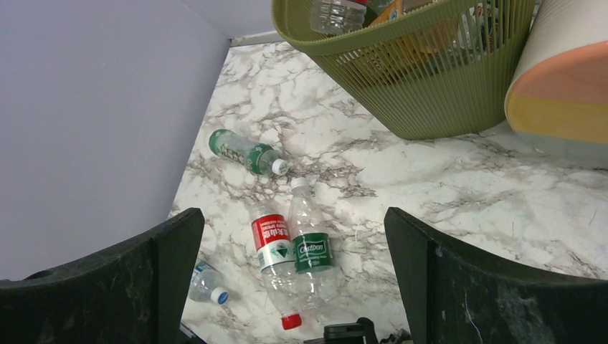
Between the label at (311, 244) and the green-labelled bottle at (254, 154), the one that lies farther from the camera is the green-labelled bottle.
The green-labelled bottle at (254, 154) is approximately 2.0 in in width.
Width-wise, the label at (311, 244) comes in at 2.3 in.
